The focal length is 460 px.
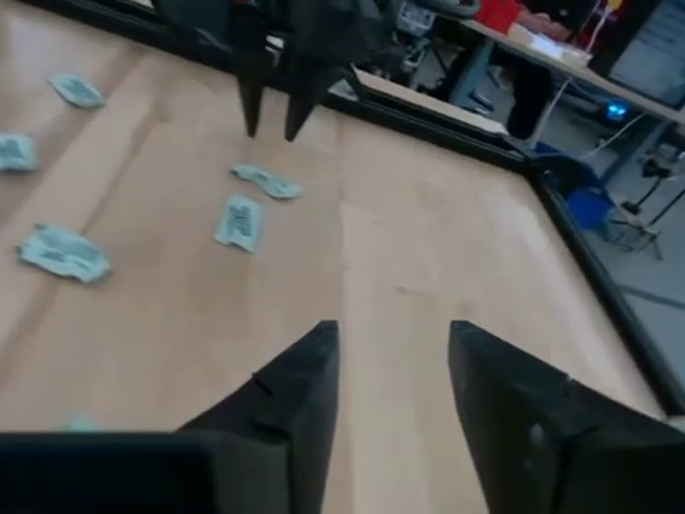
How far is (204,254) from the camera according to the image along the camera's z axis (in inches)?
13.36

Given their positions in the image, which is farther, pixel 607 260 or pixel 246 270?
pixel 607 260

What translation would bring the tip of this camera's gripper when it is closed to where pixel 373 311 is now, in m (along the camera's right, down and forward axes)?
(0.012, 0.024, 0.251)

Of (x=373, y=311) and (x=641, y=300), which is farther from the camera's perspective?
(x=641, y=300)

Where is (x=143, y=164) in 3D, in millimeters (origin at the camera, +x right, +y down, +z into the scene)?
(-166, -77, 388)

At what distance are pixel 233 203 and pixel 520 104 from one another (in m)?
2.43

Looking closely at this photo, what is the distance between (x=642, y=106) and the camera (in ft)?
7.20

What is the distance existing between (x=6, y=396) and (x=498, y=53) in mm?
2549

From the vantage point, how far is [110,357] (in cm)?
25.8

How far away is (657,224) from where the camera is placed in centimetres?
305.1

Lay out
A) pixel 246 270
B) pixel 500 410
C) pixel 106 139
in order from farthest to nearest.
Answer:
pixel 106 139 → pixel 246 270 → pixel 500 410

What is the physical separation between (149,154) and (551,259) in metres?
0.44

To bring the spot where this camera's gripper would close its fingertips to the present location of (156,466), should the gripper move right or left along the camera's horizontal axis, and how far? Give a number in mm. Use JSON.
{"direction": "left", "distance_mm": 26}

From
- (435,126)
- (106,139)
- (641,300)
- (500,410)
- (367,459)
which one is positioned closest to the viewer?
(500,410)

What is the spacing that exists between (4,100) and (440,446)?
431 millimetres

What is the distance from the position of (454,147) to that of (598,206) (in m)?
2.30

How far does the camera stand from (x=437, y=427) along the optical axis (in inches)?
11.98

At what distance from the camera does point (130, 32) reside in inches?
21.08

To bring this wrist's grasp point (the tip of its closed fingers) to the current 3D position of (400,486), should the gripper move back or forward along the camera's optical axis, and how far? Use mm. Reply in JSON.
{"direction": "forward", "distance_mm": 156}

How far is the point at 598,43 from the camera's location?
215.8cm

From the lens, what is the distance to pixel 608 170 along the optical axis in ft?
9.14

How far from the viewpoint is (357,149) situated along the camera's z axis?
0.55 meters

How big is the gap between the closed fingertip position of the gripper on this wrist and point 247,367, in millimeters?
195

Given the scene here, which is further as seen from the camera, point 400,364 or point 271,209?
point 271,209

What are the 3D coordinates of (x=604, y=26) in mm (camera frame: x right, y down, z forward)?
(1222, -1075, 2130)

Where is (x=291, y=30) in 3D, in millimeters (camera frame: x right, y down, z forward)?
(-35, -155, 318)

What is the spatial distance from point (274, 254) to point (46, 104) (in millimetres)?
240
